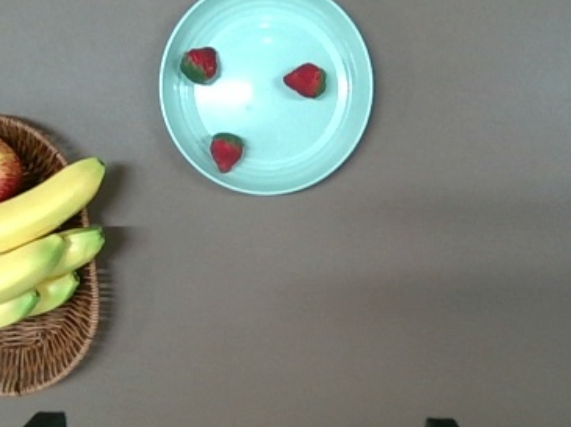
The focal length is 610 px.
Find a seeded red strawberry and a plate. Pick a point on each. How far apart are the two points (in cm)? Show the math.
Seeded red strawberry: at (197, 66), depth ≈ 55.1 cm
Plate: at (268, 24), depth ≈ 57.1 cm
Offset across the image ≈ 7.8 cm
Depth offset = 57.1 - 55.1 = 2.0 cm
Total distance = sqrt(offset across the image^2 + depth offset^2) = sqrt(7.8^2 + 2.0^2) = 8.1 cm
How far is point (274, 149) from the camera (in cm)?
58.6
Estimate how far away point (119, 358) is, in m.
0.625
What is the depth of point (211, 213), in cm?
60.3
